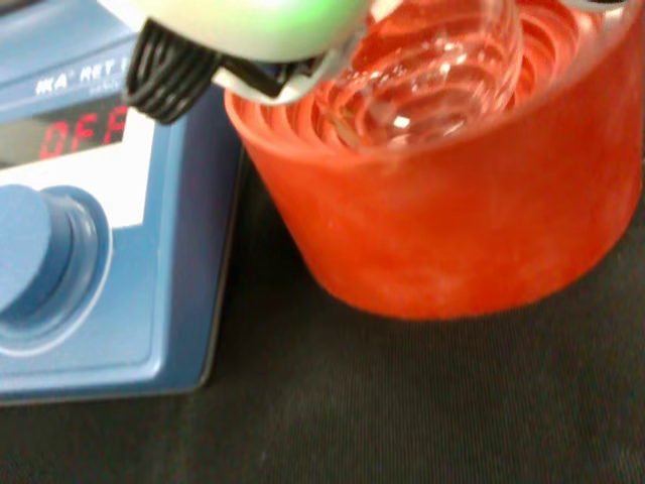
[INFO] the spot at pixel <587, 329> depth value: 0.130 m
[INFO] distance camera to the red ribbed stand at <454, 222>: 0.125 m
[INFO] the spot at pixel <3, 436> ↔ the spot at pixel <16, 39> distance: 0.117 m
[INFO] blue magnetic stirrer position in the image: <72, 253>
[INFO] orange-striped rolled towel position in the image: Not visible
